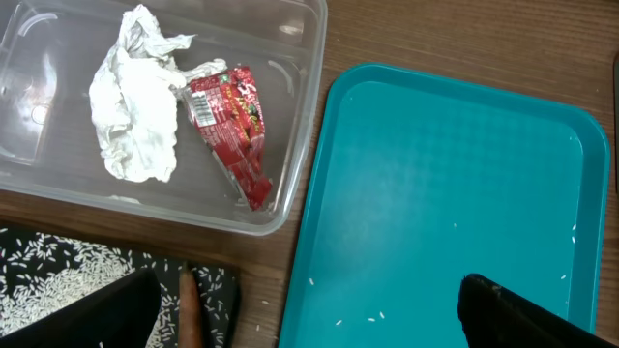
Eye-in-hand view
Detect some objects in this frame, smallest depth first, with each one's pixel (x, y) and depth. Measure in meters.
1. crumpled white tissue: [133, 101]; 0.275 m
2. red candy wrapper: [225, 108]; 0.297 m
3. clear plastic container: [51, 51]; 0.308 m
4. teal plastic tray: [421, 183]; 0.324 m

